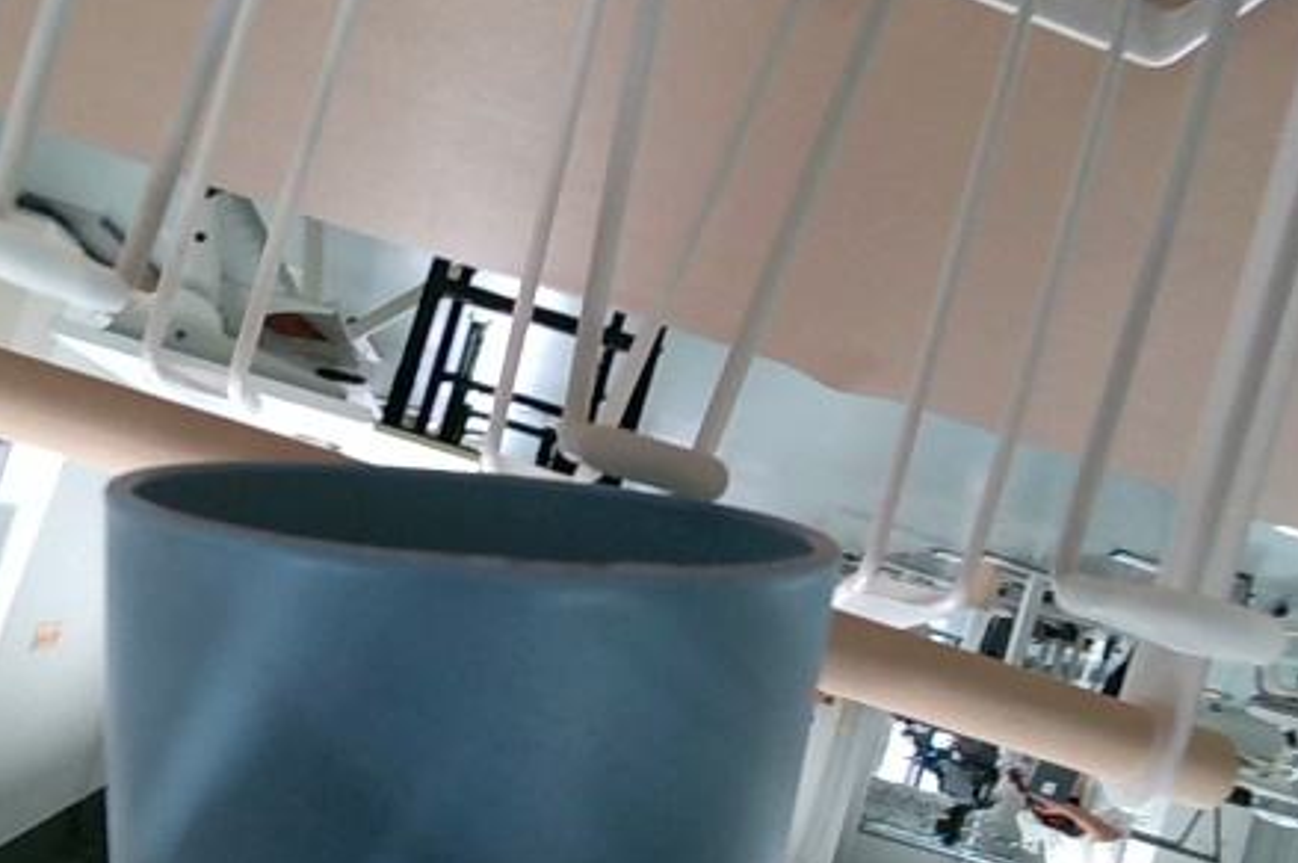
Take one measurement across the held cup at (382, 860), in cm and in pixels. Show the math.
True span: about 7.3 cm
Edges: (110, 860), (782, 860)
Apparent span = 782 - 110 = 672 px
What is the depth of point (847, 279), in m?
0.484
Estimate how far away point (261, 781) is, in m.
0.107
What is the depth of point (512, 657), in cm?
9.9
